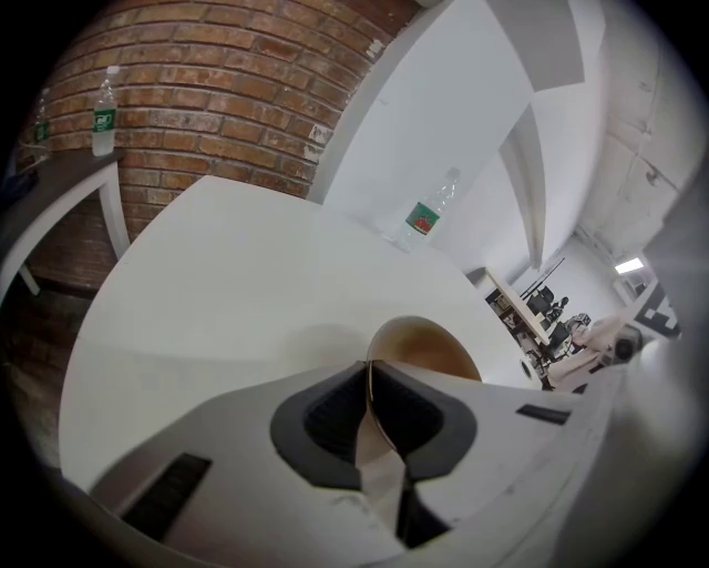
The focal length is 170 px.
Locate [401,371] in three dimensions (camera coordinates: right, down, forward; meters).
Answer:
(0.024, 0.053, 0.090)

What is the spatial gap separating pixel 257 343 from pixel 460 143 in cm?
56.1

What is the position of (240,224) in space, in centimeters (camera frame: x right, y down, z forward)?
(-15.1, -7.1, 17.7)

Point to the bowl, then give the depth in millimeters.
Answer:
(427, 344), 147 millimeters

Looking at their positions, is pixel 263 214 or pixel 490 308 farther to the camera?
pixel 490 308

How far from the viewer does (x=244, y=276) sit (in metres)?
0.135

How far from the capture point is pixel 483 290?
1614 millimetres

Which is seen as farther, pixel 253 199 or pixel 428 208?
pixel 428 208

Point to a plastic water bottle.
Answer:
(427, 216)

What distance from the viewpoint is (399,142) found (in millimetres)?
292

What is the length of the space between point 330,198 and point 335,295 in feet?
0.853

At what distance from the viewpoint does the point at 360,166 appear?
31.3 centimetres

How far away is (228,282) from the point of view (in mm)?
122

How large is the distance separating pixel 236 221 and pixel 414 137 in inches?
15.05

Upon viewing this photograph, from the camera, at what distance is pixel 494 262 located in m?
1.330

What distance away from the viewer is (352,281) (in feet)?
0.708

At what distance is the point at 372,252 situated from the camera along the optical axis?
1.002ft

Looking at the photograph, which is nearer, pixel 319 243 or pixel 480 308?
pixel 319 243

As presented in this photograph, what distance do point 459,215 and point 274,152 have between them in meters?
0.850
